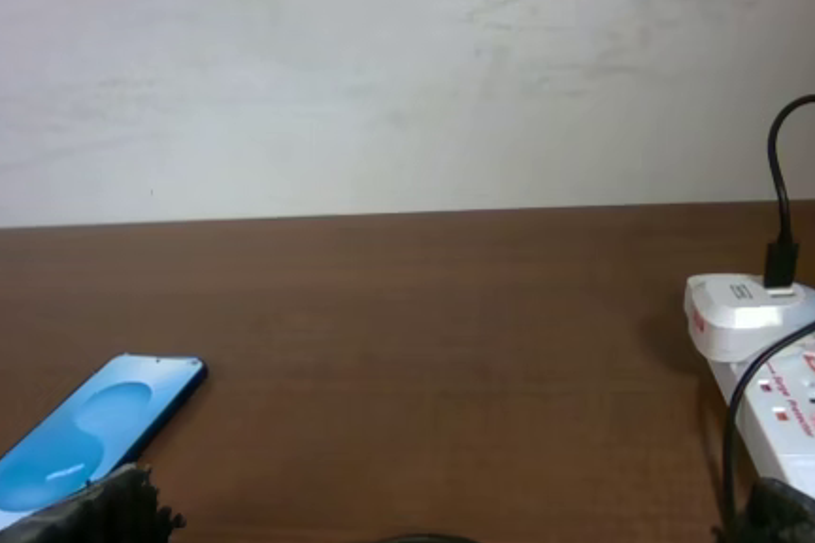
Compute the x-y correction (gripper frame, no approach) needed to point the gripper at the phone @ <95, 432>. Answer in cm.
left by 21.0, down by 15.8
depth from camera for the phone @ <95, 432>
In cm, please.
35.4
